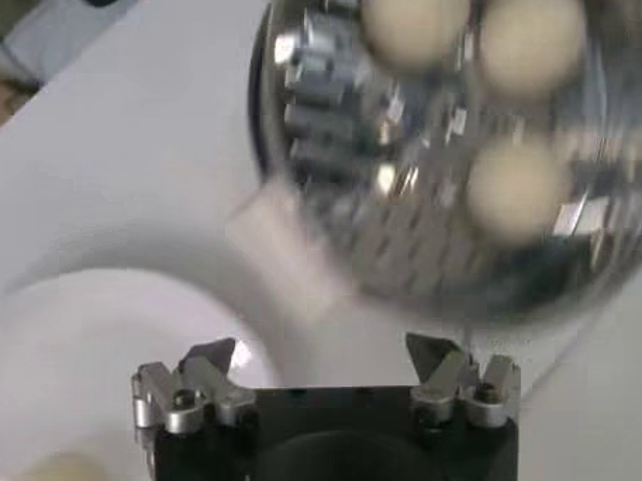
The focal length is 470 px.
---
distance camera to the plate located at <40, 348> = 420 mm
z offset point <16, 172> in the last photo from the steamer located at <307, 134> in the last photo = 91 mm
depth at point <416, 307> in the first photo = 326 mm
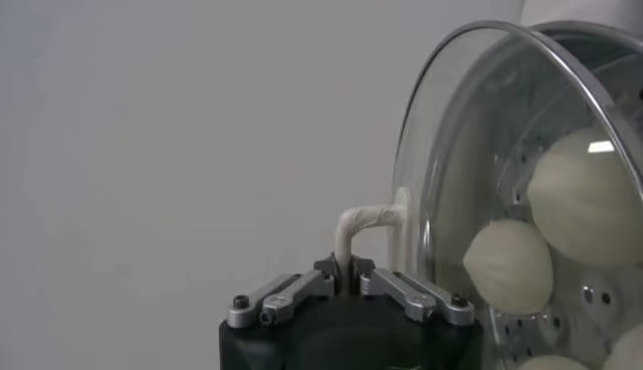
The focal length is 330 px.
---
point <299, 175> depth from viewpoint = 523 mm
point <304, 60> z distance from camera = 511 mm
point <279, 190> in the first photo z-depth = 269 mm
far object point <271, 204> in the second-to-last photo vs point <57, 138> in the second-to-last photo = point <57, 138> in the second-to-last photo
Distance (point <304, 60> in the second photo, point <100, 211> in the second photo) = 391 mm
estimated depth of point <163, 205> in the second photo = 508 mm
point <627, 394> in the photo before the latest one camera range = 523 mm
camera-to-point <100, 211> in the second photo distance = 502 mm
